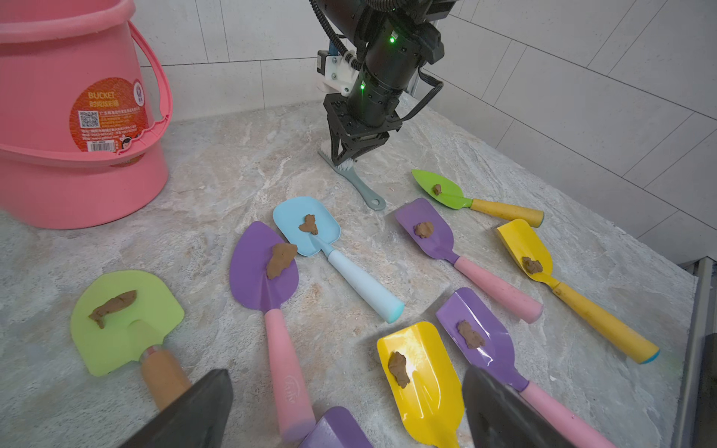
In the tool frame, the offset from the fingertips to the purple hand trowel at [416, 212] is 0.098 m to the right, 0.047 m down and 0.273 m forward.
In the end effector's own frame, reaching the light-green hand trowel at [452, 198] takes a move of 0.172 m to the right, 0.049 m down and 0.335 m forward.
